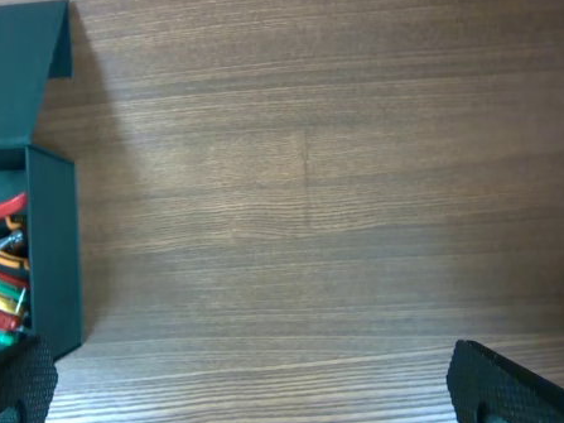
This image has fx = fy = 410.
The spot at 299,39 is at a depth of 16.0 inches.
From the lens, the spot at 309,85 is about 15.9 inches away.
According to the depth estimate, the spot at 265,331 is 15.3 inches from the camera.
